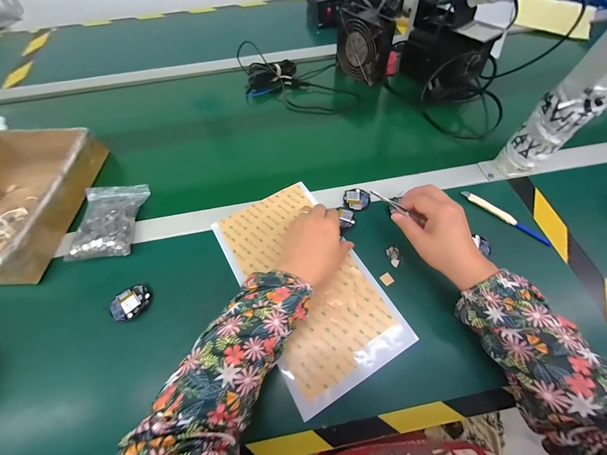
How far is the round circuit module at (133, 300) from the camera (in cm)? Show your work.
Endpoints: (111, 314), (151, 292)
True span ≈ 6.4 cm
Apparent span = √((151 - 111)² + (314 - 292)²) = 46 px
Focal length ≈ 260 px
Distance = focal length × true span / apparent span = 260 × 6.4 / 46 = 36.2 cm
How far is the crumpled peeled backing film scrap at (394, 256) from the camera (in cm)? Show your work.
Endpoints: (390, 246), (398, 265)
True span ≈ 3.1 cm
Apparent span = √((398 - 390)² + (265 - 246)²) = 21 px
Distance = focal length × true span / apparent span = 260 × 3.1 / 21 = 38.4 cm
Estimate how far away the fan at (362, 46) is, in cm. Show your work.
Endpoints: (381, 15), (365, 83)
True span ≈ 15.1 cm
Apparent span = √((381 - 365)² + (83 - 15)²) = 70 px
Distance = focal length × true span / apparent span = 260 × 15.1 / 70 = 56.1 cm
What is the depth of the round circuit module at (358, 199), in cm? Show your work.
Endpoints: (343, 199), (370, 199)
True span ≈ 4.6 cm
Apparent span = 370 - 343 = 27 px
Distance = focal length × true span / apparent span = 260 × 4.6 / 27 = 44.3 cm
